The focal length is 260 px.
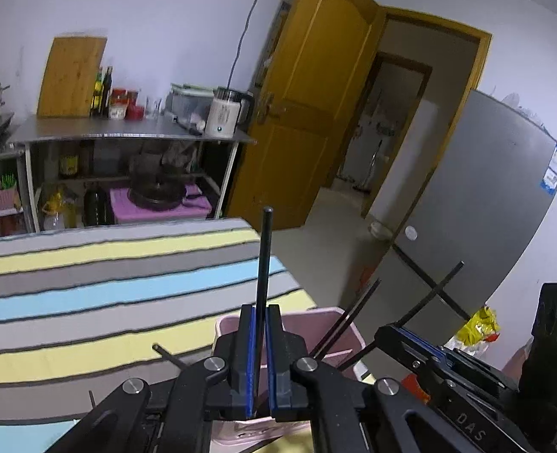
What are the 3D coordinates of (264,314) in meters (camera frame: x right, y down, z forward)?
(-0.006, 0.040, 0.115)

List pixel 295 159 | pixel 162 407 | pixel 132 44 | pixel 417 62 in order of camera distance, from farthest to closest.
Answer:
pixel 417 62 > pixel 295 159 > pixel 132 44 > pixel 162 407

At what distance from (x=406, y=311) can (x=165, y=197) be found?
4.101ft

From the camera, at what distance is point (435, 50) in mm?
1981

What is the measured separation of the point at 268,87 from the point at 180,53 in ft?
1.810

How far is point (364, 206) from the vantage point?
3.121m

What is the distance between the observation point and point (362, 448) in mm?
42

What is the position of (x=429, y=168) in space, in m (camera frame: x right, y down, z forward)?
(1.588, -0.625, 2.383)

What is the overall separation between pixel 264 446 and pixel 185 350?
0.544 feet

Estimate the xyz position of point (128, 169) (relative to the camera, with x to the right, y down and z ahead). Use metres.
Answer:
(-0.833, -0.335, 1.268)

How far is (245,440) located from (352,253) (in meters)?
2.088

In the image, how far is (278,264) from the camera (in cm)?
53.8

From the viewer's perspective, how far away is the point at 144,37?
0.981 meters

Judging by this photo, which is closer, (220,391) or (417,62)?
(220,391)

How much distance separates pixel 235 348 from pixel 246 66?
175.8 cm

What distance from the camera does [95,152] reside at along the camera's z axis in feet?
3.537

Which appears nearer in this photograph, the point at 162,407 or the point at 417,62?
the point at 162,407

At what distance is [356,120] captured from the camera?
3103 millimetres

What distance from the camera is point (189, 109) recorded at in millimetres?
1227

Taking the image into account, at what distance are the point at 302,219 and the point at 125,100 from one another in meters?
1.625

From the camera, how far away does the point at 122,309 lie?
1.041 feet

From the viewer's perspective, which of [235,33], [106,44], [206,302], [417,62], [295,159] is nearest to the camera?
[206,302]

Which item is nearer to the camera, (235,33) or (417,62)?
(235,33)
